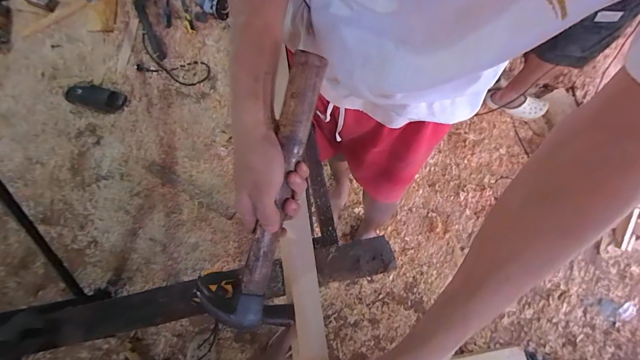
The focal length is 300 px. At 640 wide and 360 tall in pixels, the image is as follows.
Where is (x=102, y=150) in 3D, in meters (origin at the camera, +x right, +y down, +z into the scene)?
(-1.037, -0.140, 1.409)

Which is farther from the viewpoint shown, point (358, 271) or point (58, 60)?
point (58, 60)

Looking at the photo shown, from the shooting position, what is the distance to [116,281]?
1.218m

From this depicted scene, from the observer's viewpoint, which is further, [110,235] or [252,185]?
[110,235]

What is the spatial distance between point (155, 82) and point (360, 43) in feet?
5.006

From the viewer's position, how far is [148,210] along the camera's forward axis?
1306 mm

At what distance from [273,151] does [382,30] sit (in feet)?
0.595

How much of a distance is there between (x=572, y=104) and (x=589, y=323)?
3.275 ft

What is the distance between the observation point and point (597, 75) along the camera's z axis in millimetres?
1389

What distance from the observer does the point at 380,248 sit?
0.497 meters

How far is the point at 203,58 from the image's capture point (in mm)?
1560

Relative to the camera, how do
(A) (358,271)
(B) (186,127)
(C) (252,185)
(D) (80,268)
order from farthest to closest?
(B) (186,127) > (D) (80,268) > (A) (358,271) > (C) (252,185)

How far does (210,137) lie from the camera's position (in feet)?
4.746

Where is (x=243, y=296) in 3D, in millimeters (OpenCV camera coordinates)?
(-94, 143, 363)

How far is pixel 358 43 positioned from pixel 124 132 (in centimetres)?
149.5

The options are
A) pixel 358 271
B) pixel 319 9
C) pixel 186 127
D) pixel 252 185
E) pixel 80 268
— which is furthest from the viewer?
pixel 186 127

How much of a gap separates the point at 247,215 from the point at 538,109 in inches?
63.90

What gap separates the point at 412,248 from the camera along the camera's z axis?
1.290 meters

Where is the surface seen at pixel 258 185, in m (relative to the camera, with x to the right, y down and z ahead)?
(-0.061, 0.006, 0.295)

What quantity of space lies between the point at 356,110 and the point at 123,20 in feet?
6.029

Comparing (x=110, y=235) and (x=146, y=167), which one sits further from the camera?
(x=146, y=167)

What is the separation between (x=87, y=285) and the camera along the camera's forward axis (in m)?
1.209

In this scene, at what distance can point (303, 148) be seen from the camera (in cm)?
33.3
